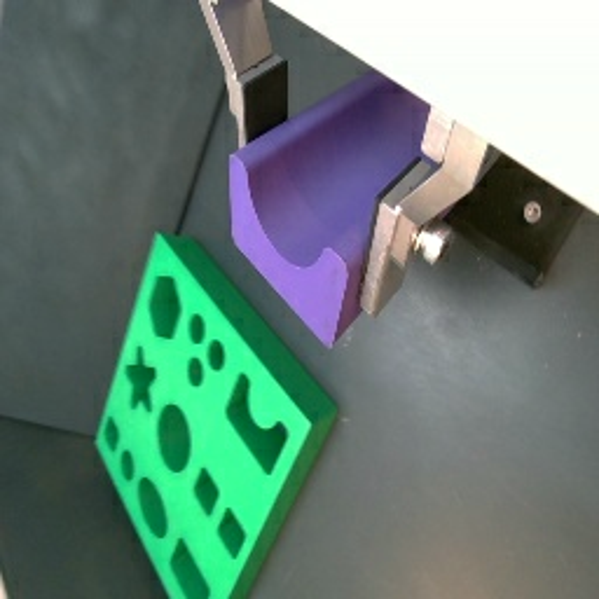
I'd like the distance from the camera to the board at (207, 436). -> 34.9 cm.
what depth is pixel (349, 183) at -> 16.7 cm.
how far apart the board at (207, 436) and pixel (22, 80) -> 32.3 cm.
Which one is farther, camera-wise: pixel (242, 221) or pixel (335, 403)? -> Pixel (335, 403).
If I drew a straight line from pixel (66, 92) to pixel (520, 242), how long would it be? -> 42.6 cm.
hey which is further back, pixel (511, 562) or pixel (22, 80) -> Pixel (22, 80).
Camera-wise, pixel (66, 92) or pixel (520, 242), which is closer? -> Pixel (520, 242).
